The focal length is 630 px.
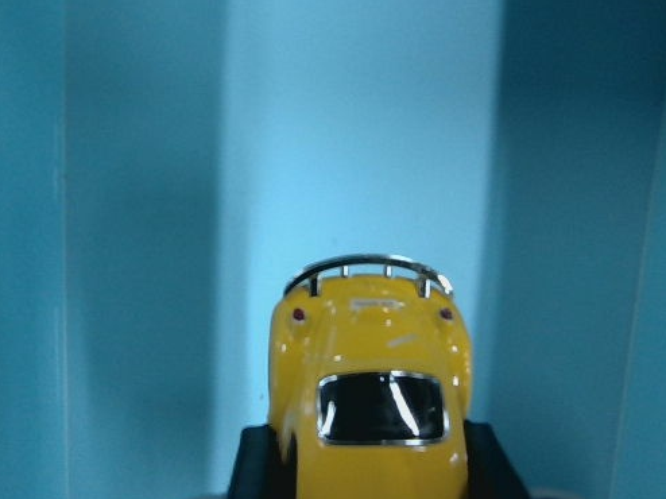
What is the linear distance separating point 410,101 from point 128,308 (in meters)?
0.131

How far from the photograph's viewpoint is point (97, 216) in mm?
232

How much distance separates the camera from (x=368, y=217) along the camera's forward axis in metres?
0.234

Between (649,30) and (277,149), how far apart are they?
140 mm

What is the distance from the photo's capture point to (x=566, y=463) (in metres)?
0.255

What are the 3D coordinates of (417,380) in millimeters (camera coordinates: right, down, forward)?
(19, 29, 140)

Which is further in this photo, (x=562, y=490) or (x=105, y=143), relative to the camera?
(x=562, y=490)

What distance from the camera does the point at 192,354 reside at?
243 millimetres

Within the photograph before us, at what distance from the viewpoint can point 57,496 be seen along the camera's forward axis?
25.1 cm

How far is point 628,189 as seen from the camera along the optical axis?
0.234 m

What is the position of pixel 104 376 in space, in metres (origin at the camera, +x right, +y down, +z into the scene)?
(-0.089, 0.050, 0.244)

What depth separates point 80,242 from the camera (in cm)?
23.4

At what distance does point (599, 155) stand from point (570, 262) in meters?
0.041

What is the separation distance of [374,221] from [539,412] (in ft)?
0.330

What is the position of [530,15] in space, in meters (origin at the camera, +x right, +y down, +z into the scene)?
(0.070, -0.083, 0.222)

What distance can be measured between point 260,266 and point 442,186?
2.92 inches

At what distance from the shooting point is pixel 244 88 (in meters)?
0.224

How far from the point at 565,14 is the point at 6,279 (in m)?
0.214

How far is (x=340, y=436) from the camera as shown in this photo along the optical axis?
0.438 ft

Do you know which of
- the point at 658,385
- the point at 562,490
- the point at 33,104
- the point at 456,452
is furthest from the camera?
the point at 562,490

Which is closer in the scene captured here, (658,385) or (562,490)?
(658,385)

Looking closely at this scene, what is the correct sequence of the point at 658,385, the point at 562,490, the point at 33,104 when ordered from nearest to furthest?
1. the point at 33,104
2. the point at 658,385
3. the point at 562,490

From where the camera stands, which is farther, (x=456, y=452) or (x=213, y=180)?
(x=213, y=180)
